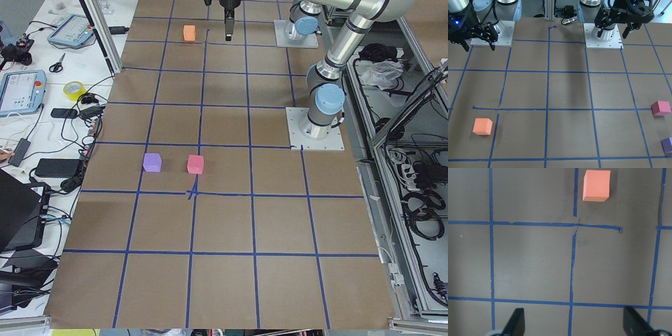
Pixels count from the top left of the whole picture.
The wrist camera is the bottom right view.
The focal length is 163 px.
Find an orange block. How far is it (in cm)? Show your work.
Position in the image: (597, 185)
Opposite edges: (583, 185), (609, 186)
Size in the image = sqrt((609 - 583)^2 + (186 - 185)^2) = 26 px
Actual size: about 6.4 cm
Distance from the camera = focal length * actual size / size in the image = 163 * 6.4 / 26 = 40.1 cm
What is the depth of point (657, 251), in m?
0.47
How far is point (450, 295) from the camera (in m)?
0.52
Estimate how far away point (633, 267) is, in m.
0.48
